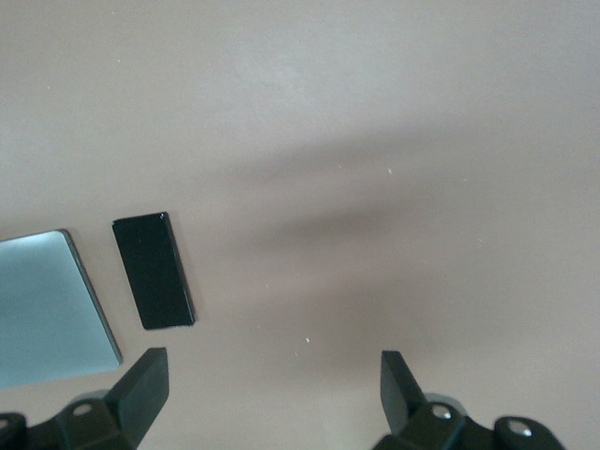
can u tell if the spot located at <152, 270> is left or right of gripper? left
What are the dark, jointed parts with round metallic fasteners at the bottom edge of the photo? They are the fingers of a gripper.
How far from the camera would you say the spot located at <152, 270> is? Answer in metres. 0.473
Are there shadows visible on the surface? Yes, there are soft shadows.
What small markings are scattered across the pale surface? Specks
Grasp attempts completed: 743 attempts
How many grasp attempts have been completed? 743 attempts
